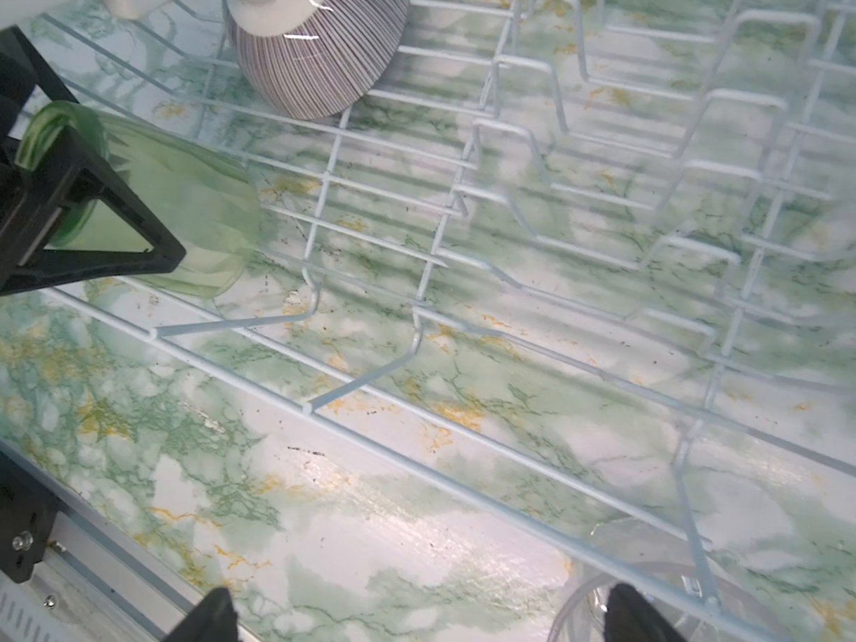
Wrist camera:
If you ran np.flipud on the photo, which side would the green ribbed tumbler appear on, right or left?
Left.
If you had to nudge the green ribbed tumbler into the gripper's reach, which direction, left or right, in the camera frame would you nudge it?
Right.
